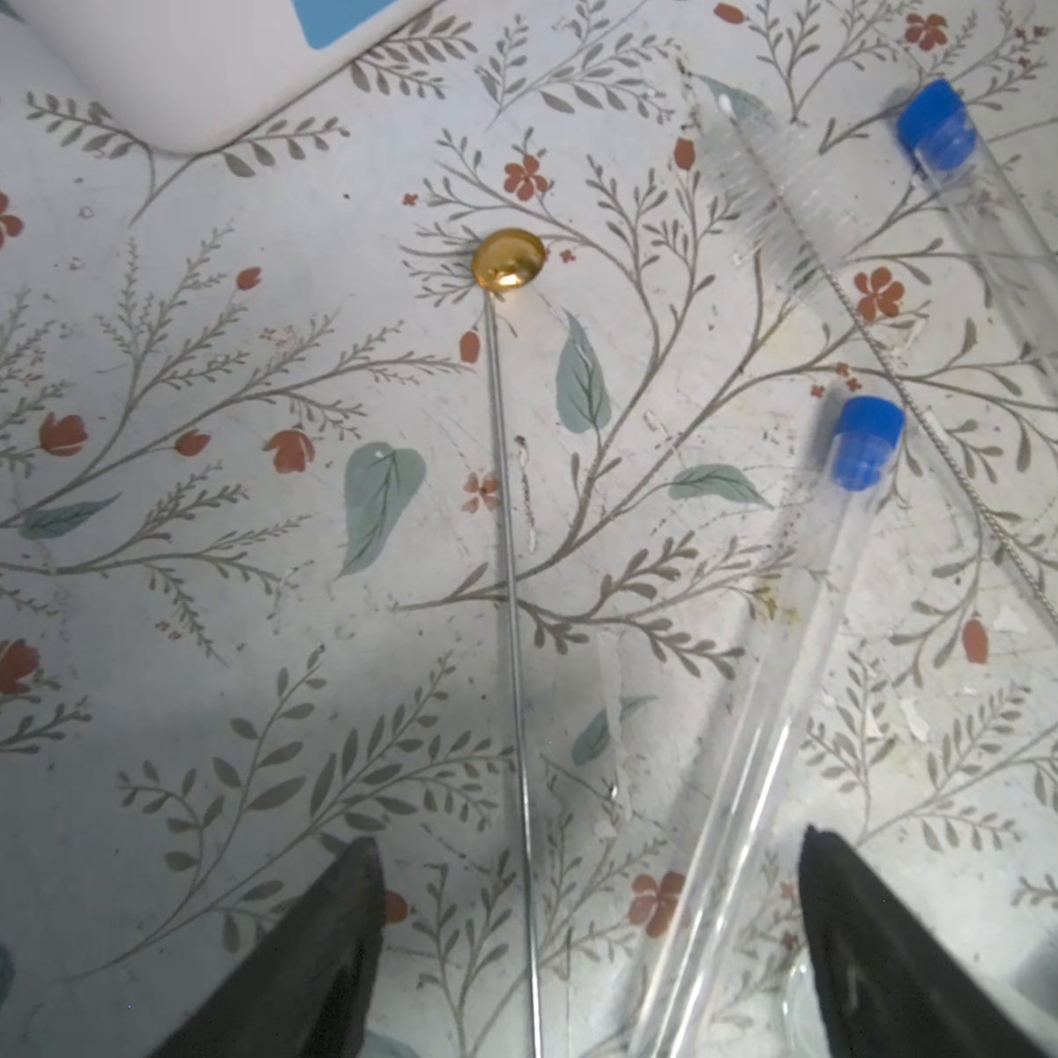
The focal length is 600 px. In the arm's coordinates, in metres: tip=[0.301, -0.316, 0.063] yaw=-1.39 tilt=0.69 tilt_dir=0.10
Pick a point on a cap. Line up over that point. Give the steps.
Cap: at (935, 126)
Spot straight below the gripper: (574, 806)
Gap right in the picture ≈ 0.103 m
Gap up in the picture ≈ 0.171 m
Picture right, in the arm's axes = (cos(yaw), sin(yaw)) = (cos(-1.39), sin(-1.39)) = (0.180, -0.984)
Picture up, in the arm's axes = (-sin(yaw), cos(yaw)) = (0.984, 0.180)
Move = gap right · picture right + gap up · picture up = 0.103 · (0.180, -0.984) + 0.171 · (0.984, 0.180) = (0.187, -0.071) m
Target = tip + move = (0.301, -0.316) + (0.187, -0.071) = (0.488, -0.387) m
Length of the move = √(0.187² + (-0.071)²) = 0.200 m
Lined up before moving (within 0.02 m)? 0.200 ≥ 0.02, so no
